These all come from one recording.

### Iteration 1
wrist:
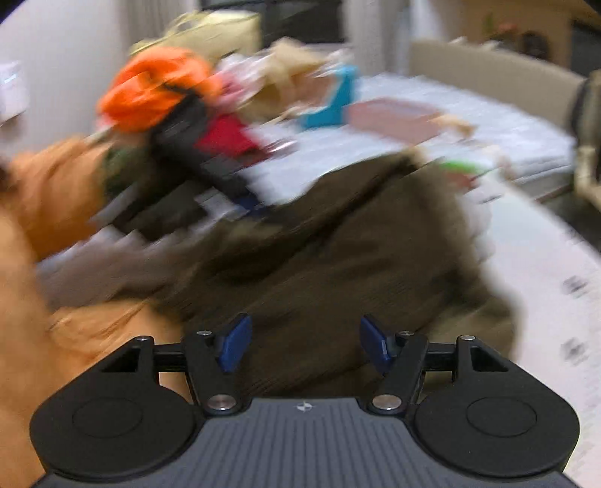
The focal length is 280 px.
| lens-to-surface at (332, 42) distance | 2188 mm |
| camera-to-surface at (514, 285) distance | 246 mm |

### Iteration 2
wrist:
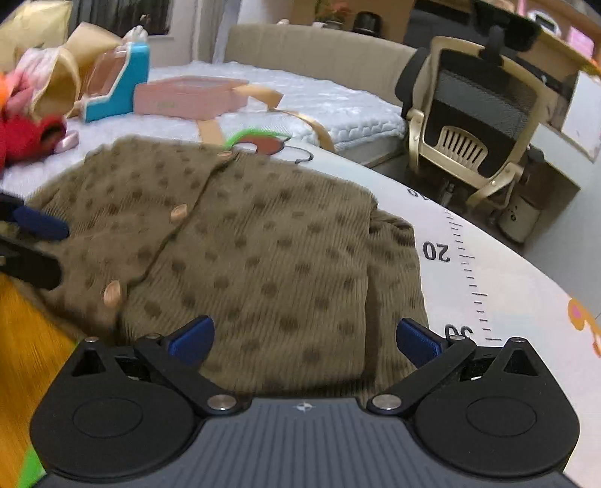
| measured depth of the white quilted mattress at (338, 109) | 724 mm |
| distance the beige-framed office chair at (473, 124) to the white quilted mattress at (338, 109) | 542 mm |

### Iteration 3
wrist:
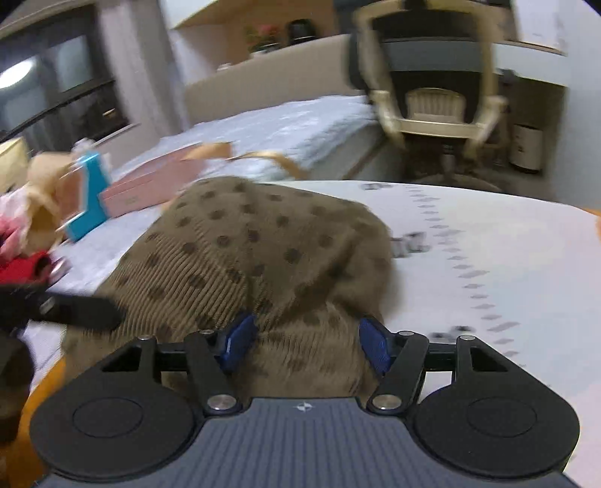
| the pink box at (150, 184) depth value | 481 mm |
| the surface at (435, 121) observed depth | 819 mm |
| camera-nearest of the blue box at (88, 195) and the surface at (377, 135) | the blue box at (88, 195) |
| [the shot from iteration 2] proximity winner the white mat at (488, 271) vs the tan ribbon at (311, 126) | the white mat |
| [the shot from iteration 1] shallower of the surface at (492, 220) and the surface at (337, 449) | the surface at (337, 449) |
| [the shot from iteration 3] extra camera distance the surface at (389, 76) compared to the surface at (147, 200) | 350 mm |
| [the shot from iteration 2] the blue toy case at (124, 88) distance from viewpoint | 440 mm |
